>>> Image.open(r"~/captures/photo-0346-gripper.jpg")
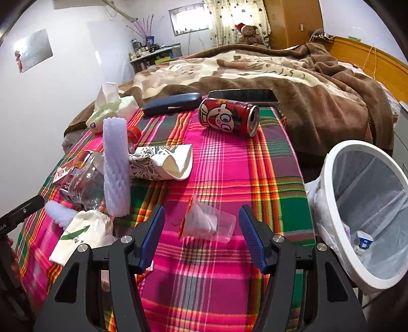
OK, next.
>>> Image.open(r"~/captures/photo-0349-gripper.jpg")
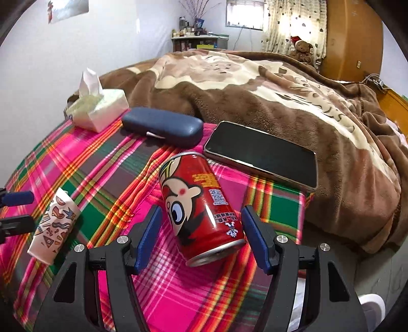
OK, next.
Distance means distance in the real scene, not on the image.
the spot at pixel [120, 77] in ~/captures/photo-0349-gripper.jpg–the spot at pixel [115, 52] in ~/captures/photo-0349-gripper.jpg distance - 111.7 cm
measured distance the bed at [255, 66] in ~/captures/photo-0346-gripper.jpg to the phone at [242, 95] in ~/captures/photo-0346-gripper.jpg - 58.9 cm
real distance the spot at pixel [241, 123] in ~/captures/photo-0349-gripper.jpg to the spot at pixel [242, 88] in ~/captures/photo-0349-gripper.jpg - 14.7 cm
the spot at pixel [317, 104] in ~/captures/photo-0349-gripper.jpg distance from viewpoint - 47.0 cm
